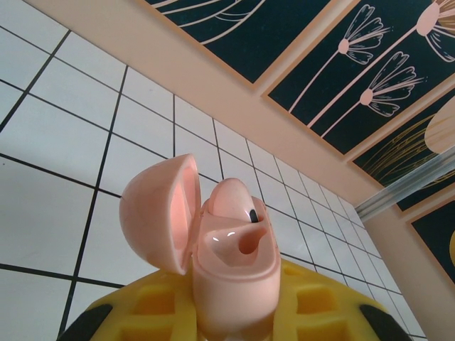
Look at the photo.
If the photo is rotated 180 degrees, on which side of the tiny light earbud located at (231,200) does the lid appear, right or left?
A. left B. right
B
If the photo were rotated 180 degrees, would the lid be to the left or right of the tiny light earbud located at (231,200)?
A. right B. left
A
